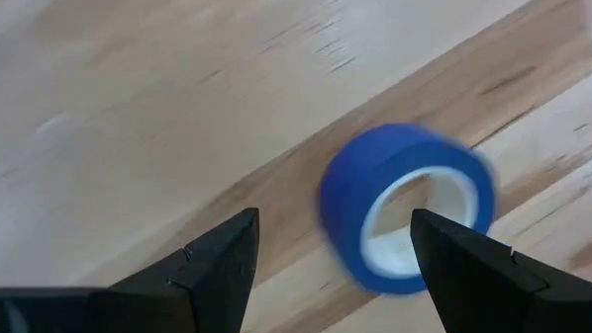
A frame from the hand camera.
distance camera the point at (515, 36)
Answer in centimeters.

11.6 centimeters.

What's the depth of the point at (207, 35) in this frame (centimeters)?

9.5 centimeters.

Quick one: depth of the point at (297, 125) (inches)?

4.4 inches.

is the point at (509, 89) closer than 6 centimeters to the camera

No.

